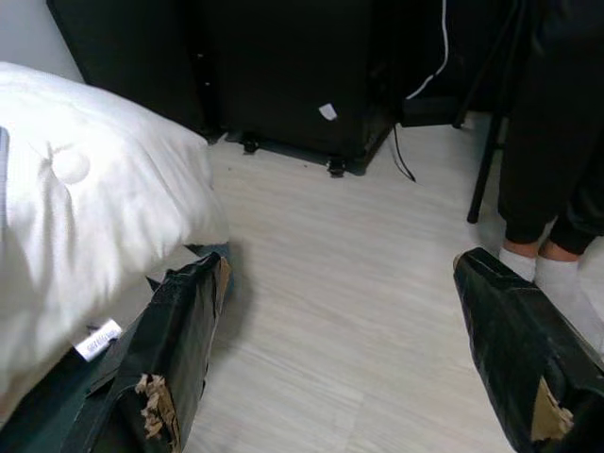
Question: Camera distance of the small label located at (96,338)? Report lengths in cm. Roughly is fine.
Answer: 35 centimeters

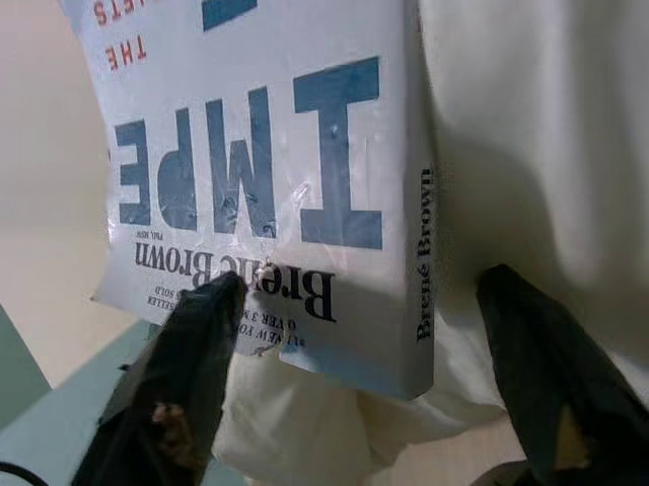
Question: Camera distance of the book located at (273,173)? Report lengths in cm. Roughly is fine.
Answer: 11 centimeters

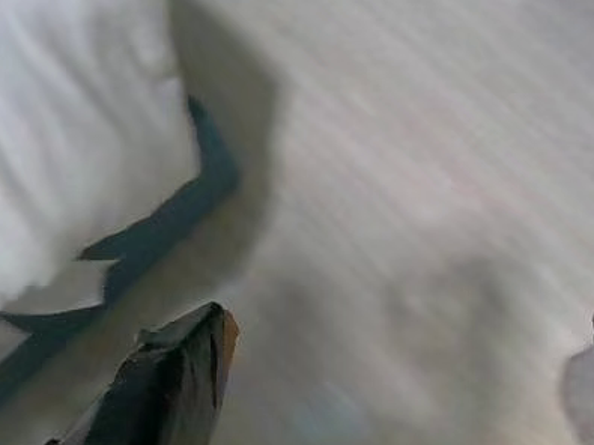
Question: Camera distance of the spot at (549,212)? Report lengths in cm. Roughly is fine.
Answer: 66 centimeters

